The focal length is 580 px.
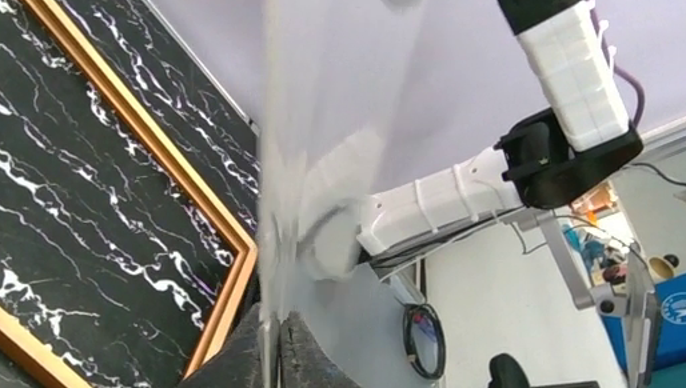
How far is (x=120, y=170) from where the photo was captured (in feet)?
2.031

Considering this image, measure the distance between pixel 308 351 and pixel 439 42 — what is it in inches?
33.38

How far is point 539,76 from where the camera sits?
0.559 m

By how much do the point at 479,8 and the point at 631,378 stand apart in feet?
2.066

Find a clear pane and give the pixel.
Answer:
[330, 122]

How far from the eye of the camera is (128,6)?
766 millimetres

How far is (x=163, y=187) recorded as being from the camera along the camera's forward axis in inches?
26.29

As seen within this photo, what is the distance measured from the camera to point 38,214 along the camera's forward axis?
0.498 meters

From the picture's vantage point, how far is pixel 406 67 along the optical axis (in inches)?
36.51

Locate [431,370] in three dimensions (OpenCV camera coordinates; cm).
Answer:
(17.2, 34.4, 112.2)

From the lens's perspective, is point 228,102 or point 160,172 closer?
point 160,172

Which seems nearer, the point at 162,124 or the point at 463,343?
the point at 162,124

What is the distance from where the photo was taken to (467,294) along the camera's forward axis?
10.128 feet

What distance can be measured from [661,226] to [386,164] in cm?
262.1

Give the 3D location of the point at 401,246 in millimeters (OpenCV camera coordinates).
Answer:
(73, 68, 749)

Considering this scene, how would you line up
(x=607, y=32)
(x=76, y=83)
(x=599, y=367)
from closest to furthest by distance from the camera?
1. (x=76, y=83)
2. (x=607, y=32)
3. (x=599, y=367)

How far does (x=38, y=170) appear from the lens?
52.0 centimetres

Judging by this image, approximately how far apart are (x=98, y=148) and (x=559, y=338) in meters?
2.526
